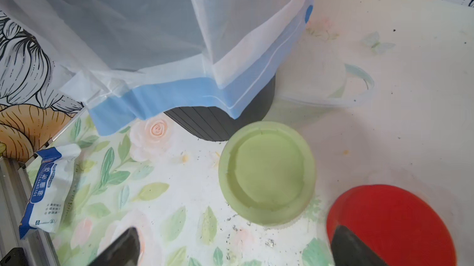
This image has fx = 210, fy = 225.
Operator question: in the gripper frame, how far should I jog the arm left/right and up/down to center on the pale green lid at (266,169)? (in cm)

You'd move 2.4cm right and 2.4cm down.

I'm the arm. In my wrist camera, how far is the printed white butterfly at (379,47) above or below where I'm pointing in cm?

Approximately 2.9cm up.

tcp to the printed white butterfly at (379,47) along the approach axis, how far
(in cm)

Roughly 29.0cm.

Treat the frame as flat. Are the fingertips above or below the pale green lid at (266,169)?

The fingertips appear below the pale green lid at (266,169) in the frame.

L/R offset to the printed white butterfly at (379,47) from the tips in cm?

Approximately 23.0cm right.

